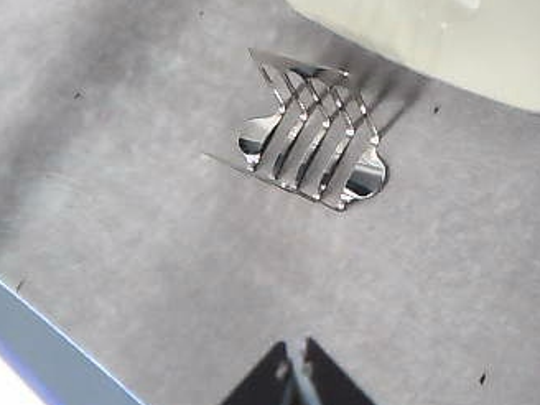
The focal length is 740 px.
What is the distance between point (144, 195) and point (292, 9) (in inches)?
6.76

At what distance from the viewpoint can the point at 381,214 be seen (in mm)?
448

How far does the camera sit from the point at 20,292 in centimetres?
55.9

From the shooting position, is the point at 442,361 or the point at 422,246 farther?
the point at 422,246

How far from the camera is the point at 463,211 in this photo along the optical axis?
0.425m

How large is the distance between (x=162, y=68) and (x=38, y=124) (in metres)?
0.120

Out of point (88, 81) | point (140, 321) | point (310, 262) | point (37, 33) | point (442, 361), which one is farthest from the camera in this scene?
point (37, 33)

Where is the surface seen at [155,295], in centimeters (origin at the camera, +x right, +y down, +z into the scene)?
(-7.7, 6.3, 50.4)

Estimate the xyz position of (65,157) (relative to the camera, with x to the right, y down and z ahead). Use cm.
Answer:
(-16.1, -3.5, 59.0)

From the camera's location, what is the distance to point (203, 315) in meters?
0.482

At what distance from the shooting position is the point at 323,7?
454 millimetres

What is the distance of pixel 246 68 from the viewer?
538 millimetres

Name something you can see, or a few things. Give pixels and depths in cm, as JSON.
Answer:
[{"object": "rack", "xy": [315, 130], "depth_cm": 49.0}]

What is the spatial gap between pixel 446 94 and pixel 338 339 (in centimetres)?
16.5

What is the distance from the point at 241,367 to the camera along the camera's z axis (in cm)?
45.6

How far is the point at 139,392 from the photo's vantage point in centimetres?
48.2

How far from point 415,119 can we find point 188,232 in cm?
17.1

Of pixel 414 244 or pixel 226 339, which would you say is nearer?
pixel 414 244
